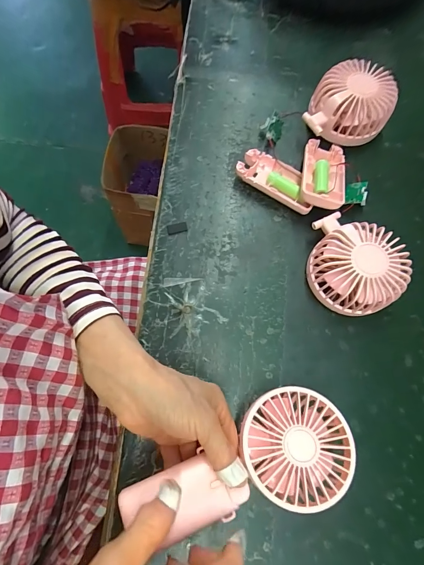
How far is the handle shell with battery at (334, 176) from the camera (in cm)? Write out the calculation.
Edges: (318, 140), (313, 206)
True span ≈ 7.3 cm
Apparent span = √((318 − 313)² + (206 − 140)²) = 66 px
Focal length ≈ 310 px
Depth = focal length × true span ÷ apparent span = 310 × 7.3 ÷ 66 = 34.3 cm
